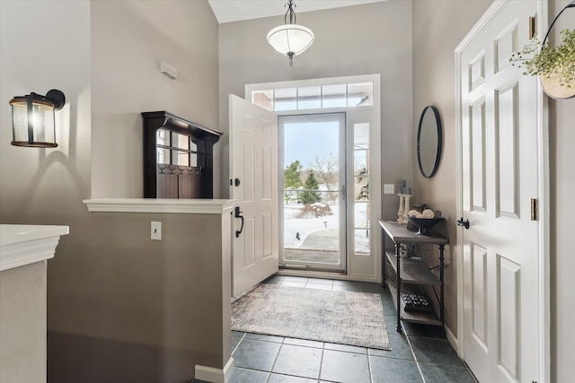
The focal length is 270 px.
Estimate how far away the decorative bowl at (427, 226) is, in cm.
212.7
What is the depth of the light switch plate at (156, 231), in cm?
170.6
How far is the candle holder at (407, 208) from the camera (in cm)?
288.5
